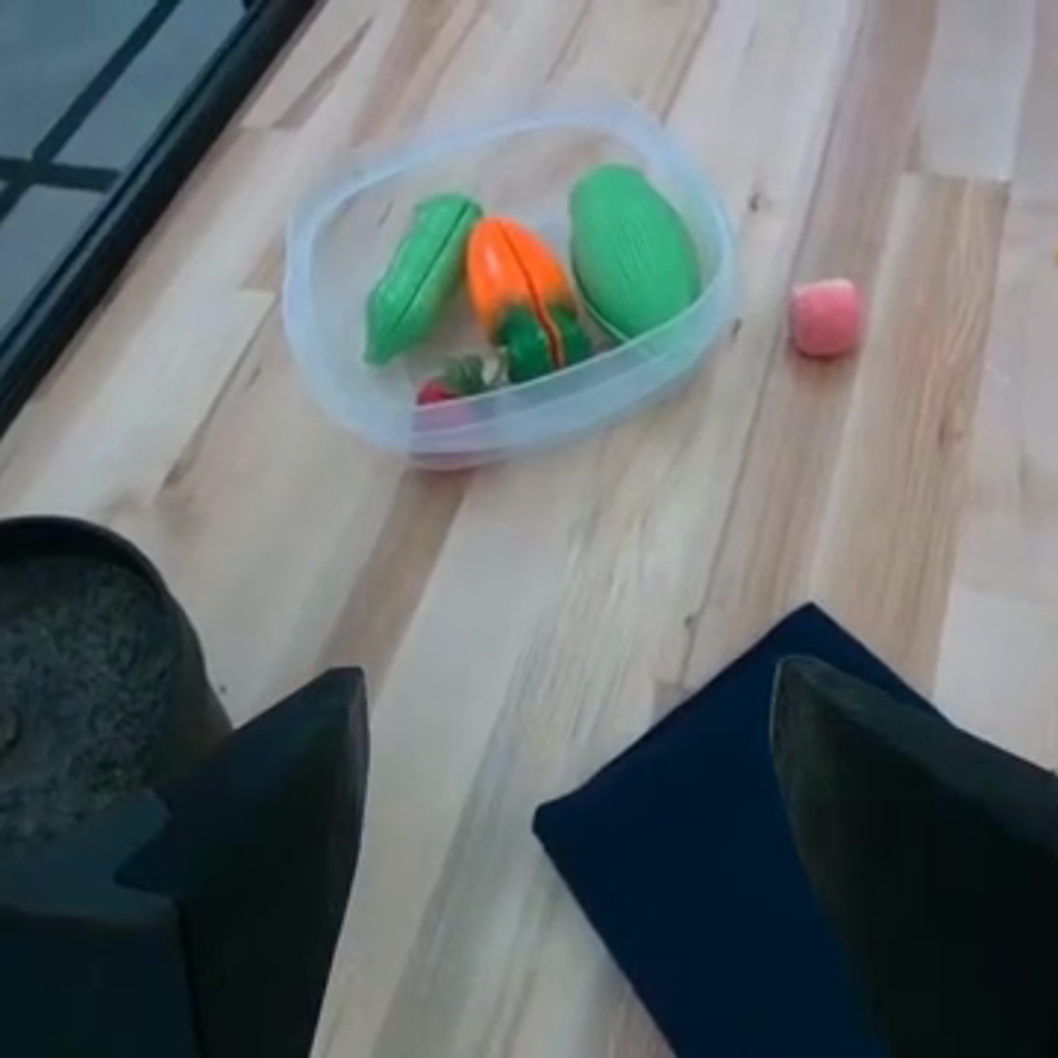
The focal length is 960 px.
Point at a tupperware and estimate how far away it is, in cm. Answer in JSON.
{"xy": [515, 160], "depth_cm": 47.6}
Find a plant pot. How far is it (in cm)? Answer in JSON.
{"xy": [33, 603], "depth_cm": 28.0}
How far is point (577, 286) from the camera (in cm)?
38.3
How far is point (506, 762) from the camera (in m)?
0.32
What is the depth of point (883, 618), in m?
0.32
